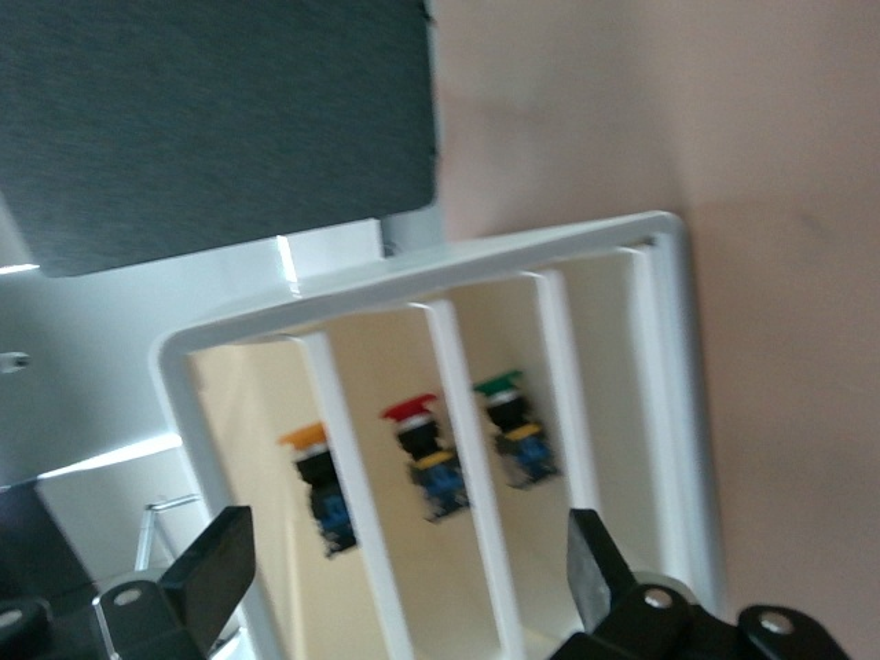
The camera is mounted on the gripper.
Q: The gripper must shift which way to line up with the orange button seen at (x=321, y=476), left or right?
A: left
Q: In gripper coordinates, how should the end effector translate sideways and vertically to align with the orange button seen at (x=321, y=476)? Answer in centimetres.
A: 6.4cm left, then 3.5cm down
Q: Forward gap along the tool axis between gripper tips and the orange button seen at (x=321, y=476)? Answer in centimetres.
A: 15.2cm
